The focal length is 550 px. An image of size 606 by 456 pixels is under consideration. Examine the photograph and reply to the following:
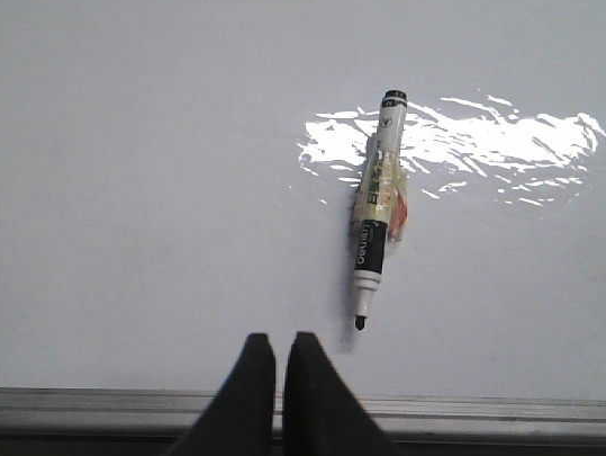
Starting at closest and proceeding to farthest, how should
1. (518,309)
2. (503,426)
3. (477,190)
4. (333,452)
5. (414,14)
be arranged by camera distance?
(333,452) < (503,426) < (518,309) < (477,190) < (414,14)

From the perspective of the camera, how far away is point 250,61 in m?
0.355

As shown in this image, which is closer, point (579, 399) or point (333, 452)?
point (333, 452)

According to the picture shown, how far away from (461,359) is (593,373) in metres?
0.070

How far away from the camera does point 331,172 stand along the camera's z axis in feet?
1.088

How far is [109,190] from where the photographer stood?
0.317 m

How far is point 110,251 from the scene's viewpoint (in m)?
0.305

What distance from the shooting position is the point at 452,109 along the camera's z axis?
0.354 metres

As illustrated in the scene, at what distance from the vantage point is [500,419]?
0.945ft

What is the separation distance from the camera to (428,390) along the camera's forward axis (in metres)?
0.293

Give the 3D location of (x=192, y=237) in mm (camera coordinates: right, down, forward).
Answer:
(-62, 5, 311)

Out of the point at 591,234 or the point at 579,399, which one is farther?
the point at 591,234

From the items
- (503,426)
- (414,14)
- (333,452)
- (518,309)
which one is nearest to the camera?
(333,452)

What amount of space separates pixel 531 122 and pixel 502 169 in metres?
0.041

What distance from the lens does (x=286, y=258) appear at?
31.1 centimetres

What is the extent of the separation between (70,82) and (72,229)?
0.319 ft

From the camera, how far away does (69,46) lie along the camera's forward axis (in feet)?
1.141

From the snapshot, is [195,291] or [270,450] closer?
[270,450]

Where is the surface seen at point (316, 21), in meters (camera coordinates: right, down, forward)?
(0.009, -0.137, 0.369)

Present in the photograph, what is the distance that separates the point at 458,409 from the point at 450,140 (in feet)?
0.516

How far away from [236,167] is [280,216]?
0.134ft

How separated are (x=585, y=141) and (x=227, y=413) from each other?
338mm

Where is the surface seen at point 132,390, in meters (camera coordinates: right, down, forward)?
(-0.087, 0.082, 0.282)
